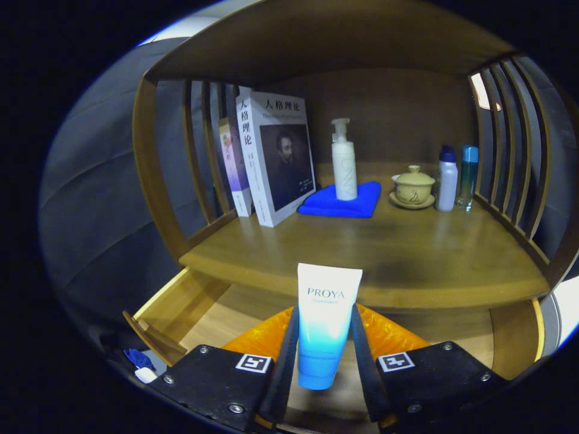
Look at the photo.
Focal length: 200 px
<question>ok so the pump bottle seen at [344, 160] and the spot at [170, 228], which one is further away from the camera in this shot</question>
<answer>the pump bottle seen at [344, 160]</answer>
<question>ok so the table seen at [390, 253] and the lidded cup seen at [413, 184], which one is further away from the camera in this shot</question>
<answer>the lidded cup</answer>
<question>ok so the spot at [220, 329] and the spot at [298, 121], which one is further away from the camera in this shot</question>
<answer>the spot at [298, 121]</answer>
